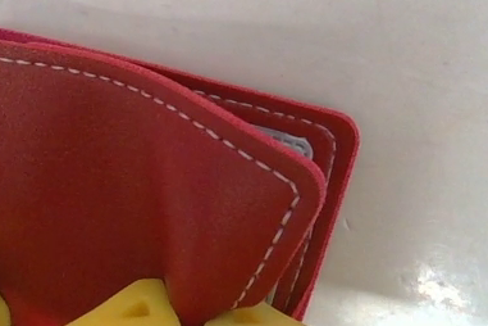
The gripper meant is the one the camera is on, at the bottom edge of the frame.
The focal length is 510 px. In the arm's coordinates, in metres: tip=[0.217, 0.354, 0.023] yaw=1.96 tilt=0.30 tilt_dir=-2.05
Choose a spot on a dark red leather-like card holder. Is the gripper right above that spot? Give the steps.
Dark red leather-like card holder: at (101, 171)
Spot straight below the gripper: (206, 284)
Error right in the image ≈ -0.016 m
Error up in the image ≈ 0.029 m
Image right, in the arm's axes = (cos(yaw), sin(yaw)) = (cos(1.96), sin(1.96)) = (-0.379, 0.925)
Image up, in the arm's axes = (-sin(yaw), cos(yaw)) = (-0.925, -0.379)
Move = error right · image right + error up · image up = -0.016 · (-0.379, 0.925) + 0.029 · (-0.925, -0.379) = (-0.021, -0.026) m
New position = tip + move = (0.217, 0.354) + (-0.021, -0.026) = (0.196, 0.328) m
Length of the move = √((-0.021)² + (-0.026)²) = 0.033 m
Lined up (within 0.02 m)? 0.033 ≥ 0.02, so no
